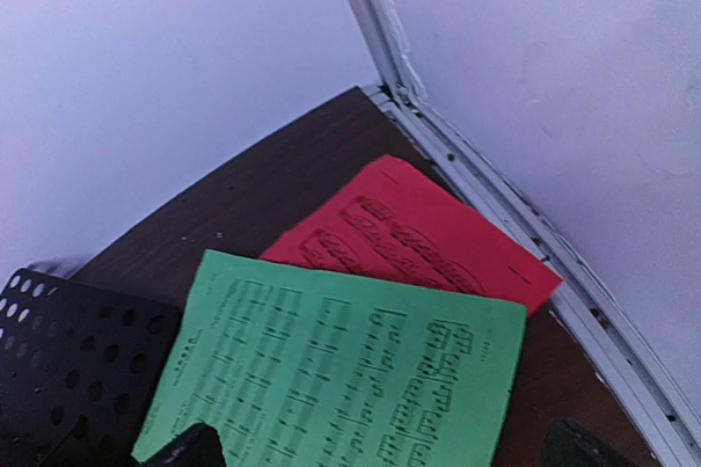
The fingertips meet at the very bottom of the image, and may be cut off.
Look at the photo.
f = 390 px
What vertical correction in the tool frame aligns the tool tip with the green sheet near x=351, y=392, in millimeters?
The gripper should go 102 millimeters down.
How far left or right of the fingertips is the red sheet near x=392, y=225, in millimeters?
Estimate: 11 millimeters right.
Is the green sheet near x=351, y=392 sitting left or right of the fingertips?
The green sheet near x=351, y=392? left.
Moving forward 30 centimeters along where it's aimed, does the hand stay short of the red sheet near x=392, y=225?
no
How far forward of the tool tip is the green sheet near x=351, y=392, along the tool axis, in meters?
0.123 meters ahead.
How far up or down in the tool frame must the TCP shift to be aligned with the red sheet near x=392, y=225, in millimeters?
Move 28 millimeters down.
